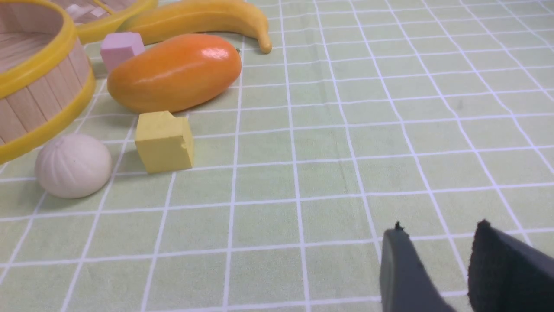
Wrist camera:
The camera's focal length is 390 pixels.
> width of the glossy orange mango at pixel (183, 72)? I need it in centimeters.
about 6.5 cm
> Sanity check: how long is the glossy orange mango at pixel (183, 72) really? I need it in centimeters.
about 11.9 cm
